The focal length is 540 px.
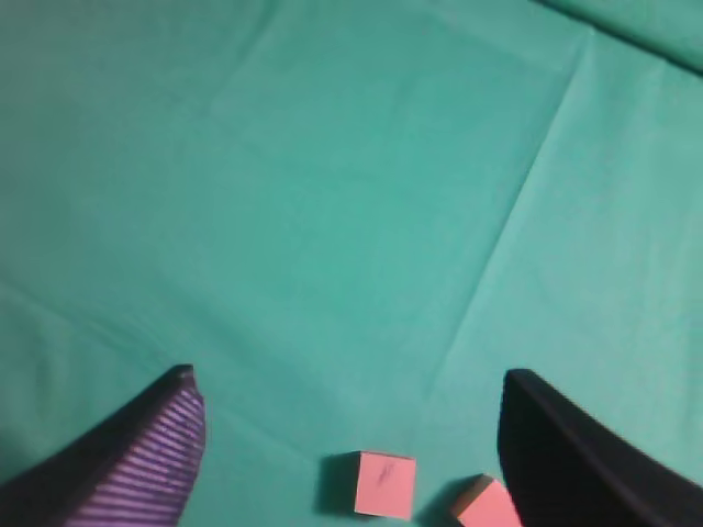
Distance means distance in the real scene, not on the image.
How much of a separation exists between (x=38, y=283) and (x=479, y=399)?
30.4 centimetres

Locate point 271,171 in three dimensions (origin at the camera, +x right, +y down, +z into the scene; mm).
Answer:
(-60, -53, 395)

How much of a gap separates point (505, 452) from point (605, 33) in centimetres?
42.0

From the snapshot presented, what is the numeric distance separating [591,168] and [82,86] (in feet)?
1.285

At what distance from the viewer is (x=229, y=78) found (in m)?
0.421

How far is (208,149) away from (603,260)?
0.971 ft

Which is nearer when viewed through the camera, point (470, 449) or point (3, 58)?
point (470, 449)

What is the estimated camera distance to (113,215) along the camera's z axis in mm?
384

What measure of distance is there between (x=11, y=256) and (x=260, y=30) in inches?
9.85

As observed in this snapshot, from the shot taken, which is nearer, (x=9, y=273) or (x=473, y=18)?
(x=9, y=273)

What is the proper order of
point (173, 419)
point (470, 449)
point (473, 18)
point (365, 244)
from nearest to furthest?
point (173, 419)
point (470, 449)
point (365, 244)
point (473, 18)

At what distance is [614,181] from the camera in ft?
1.314

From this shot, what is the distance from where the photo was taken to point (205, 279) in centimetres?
36.9

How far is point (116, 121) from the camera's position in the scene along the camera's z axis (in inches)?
16.08

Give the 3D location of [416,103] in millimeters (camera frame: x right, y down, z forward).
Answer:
(49, -109, 421)

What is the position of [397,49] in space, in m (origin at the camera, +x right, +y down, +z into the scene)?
(0.035, -0.156, 0.437)

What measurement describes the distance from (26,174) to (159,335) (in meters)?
0.161

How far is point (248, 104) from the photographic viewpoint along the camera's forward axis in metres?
0.413

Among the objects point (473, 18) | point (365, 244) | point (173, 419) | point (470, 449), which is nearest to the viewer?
point (173, 419)

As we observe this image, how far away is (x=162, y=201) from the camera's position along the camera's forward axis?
387 millimetres

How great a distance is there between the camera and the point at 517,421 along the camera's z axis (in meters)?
0.104

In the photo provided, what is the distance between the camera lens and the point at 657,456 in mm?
337
